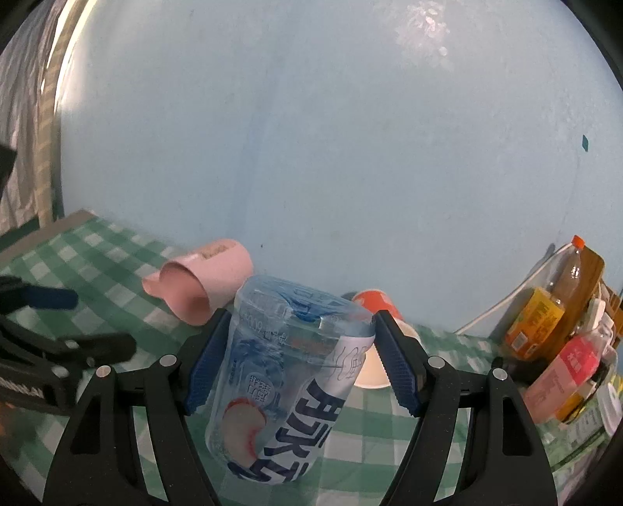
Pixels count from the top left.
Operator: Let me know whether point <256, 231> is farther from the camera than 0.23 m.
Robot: Yes
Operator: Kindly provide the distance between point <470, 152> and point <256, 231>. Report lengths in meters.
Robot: 0.321 m
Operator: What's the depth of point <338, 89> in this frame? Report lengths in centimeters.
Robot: 24.2 cm
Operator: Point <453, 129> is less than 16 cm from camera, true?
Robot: No
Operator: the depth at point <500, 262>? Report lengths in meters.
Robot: 0.299 m
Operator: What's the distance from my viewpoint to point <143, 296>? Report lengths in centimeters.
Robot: 23.9 cm
